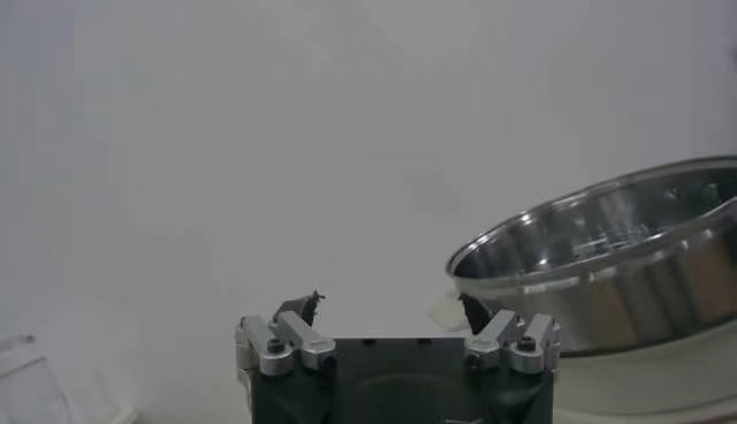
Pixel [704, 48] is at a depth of 709 millimeters.
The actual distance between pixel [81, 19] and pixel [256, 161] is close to 354 millimeters.
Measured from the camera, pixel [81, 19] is 605 millimeters away.
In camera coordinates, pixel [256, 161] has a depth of 652 millimeters.
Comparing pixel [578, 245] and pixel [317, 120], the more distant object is pixel [317, 120].
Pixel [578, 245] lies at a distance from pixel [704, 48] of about 538 millimeters.
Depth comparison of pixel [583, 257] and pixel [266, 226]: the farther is pixel [266, 226].
